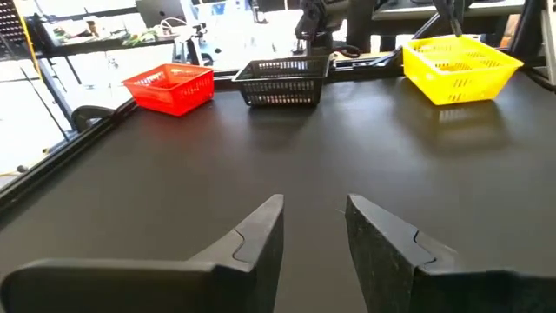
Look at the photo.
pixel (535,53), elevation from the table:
0.026 m
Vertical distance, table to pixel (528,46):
0.037 m
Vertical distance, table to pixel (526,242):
0.000 m
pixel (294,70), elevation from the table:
0.023 m
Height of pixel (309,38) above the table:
0.077 m
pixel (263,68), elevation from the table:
0.034 m
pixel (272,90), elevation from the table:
0.032 m
